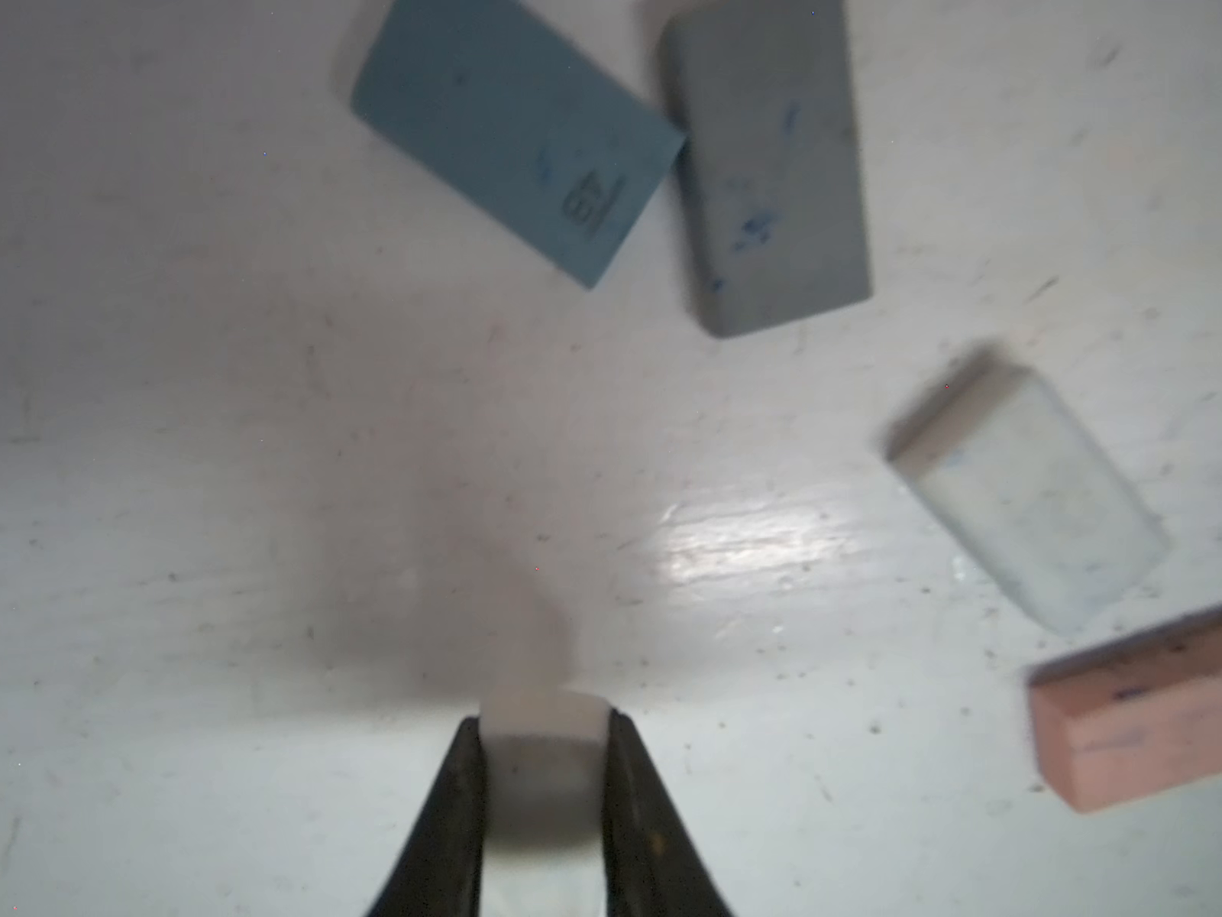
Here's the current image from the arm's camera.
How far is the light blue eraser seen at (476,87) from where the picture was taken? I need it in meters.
Roughly 0.073m
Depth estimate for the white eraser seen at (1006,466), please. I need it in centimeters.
Roughly 8.7cm
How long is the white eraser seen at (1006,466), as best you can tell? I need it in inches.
Roughly 1.8in
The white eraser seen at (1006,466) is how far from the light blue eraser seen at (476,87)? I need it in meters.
Roughly 0.102m
